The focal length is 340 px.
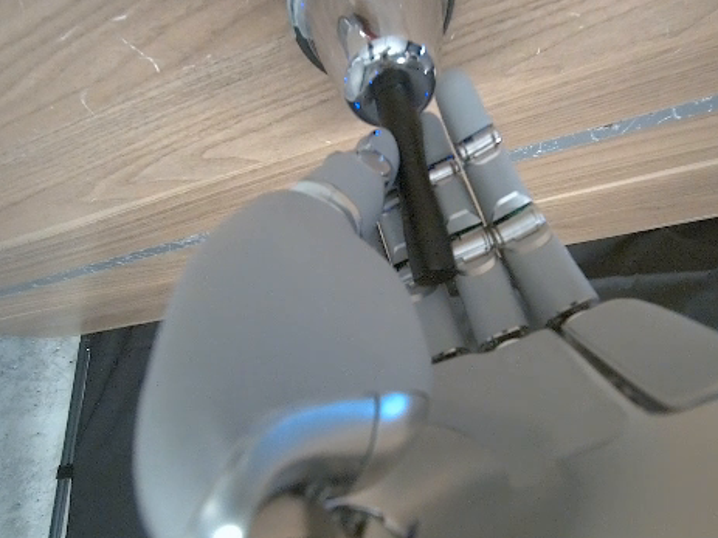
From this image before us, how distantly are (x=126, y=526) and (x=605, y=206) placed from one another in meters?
0.94

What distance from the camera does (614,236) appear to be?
458mm

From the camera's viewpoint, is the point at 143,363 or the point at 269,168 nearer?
the point at 269,168

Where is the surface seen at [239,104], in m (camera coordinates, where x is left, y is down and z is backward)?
(0.070, -0.091, -0.222)

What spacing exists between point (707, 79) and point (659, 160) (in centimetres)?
9.6

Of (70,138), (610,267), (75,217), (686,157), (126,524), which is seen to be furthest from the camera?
(126,524)

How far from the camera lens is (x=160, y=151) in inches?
10.32

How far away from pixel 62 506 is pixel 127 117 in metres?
0.89

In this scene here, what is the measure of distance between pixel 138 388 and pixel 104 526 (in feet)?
0.78

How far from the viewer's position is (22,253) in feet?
1.35

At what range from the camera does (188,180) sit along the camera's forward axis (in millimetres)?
295

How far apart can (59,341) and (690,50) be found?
3.676 ft

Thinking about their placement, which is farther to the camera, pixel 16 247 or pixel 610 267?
pixel 610 267

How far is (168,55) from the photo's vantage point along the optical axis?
192 mm

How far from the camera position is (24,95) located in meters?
0.22

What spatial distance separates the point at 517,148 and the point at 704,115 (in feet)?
0.46

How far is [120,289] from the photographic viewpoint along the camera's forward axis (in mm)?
543

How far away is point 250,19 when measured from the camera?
17.4 cm

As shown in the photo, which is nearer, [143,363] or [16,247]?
[16,247]

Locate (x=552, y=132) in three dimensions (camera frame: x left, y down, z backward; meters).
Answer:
(-0.148, -0.096, -0.249)

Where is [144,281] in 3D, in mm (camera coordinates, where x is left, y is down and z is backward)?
(290, 17, -516)

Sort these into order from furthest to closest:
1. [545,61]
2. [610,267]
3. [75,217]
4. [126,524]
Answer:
[126,524] → [610,267] → [75,217] → [545,61]

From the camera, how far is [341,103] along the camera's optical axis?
0.726 feet
